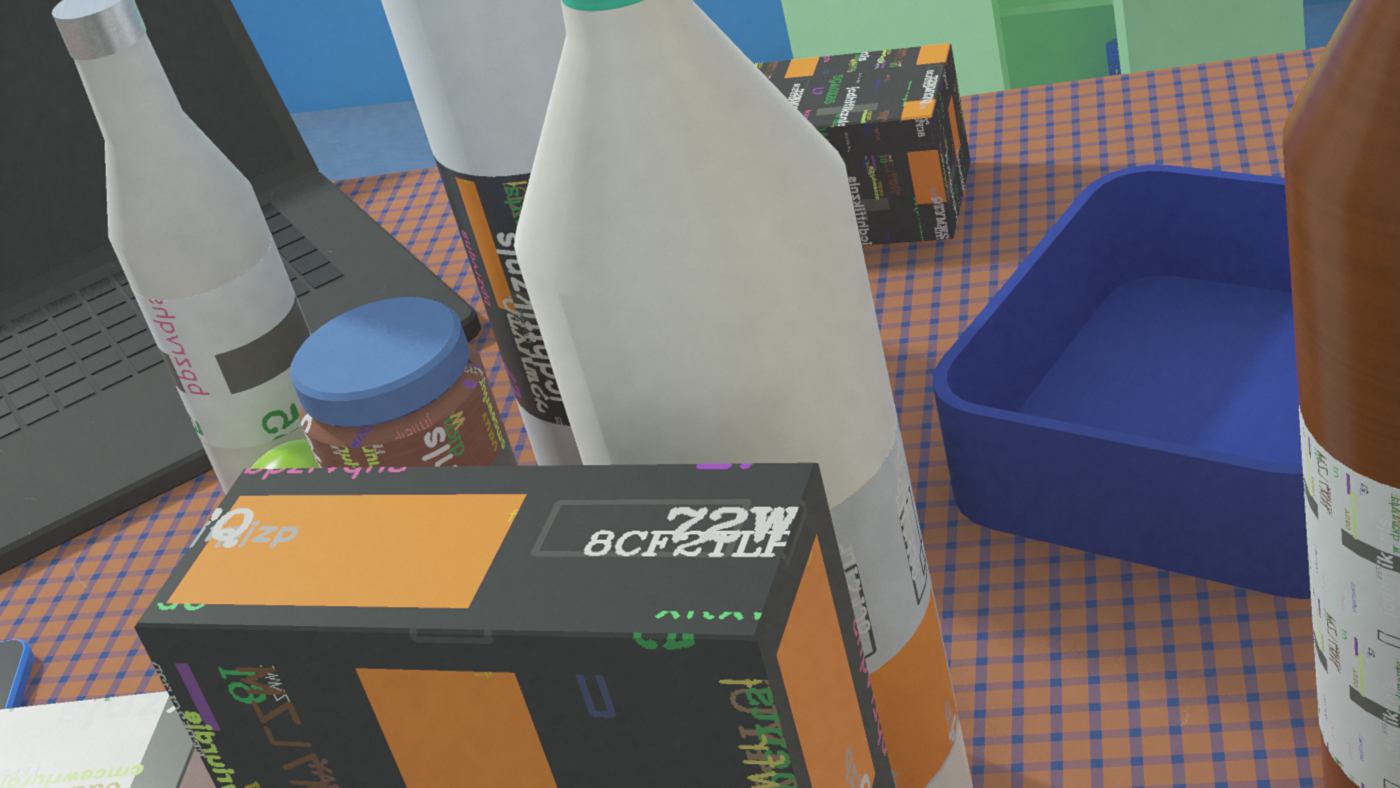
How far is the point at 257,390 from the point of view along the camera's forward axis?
0.815 metres

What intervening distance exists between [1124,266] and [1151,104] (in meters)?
0.164

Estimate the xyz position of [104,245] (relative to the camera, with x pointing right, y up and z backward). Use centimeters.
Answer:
(-32.0, 8.0, -106.5)

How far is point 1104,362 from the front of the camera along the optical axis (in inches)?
31.76

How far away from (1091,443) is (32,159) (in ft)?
2.077

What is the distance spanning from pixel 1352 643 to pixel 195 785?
35.1 centimetres

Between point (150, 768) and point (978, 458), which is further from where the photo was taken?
point (978, 458)

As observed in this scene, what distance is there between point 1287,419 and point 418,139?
2.741 m

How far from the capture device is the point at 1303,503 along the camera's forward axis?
65.2 centimetres

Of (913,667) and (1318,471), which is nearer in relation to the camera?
(1318,471)

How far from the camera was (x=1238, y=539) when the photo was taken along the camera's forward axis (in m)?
0.675

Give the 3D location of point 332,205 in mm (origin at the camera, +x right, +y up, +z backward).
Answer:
(-197, 101, -1061)

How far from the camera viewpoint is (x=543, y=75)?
700 millimetres

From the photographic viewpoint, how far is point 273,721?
1.552 feet

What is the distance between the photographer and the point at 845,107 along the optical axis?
2.966 ft

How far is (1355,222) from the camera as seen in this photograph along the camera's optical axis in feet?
1.459

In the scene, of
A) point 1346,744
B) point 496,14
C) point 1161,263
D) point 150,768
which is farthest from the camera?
point 1161,263
